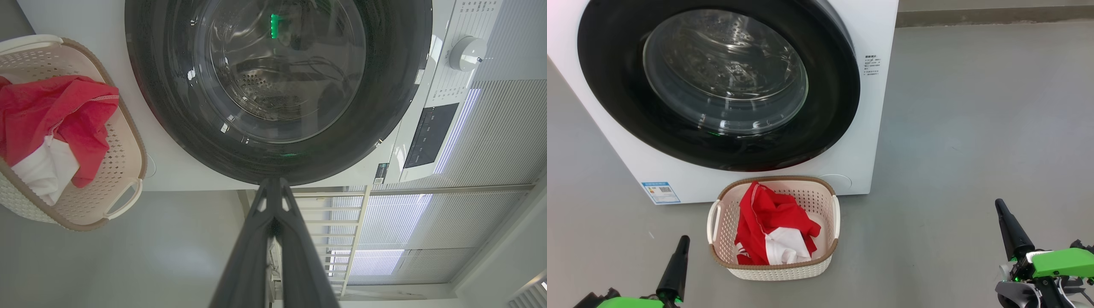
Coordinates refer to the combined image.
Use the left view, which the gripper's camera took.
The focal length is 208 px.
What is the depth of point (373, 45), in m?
0.334
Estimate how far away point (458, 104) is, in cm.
41.0
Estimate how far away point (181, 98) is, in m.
0.393
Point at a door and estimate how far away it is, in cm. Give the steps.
Location: (398, 85)
Edge pixels: (141, 92), (415, 92)
Apparent size = 415 - 141 = 274 px
Real size ≈ 48.7 cm
Depth = focal length × real size / apparent size = 208 × 48.7 / 274 = 37.0 cm
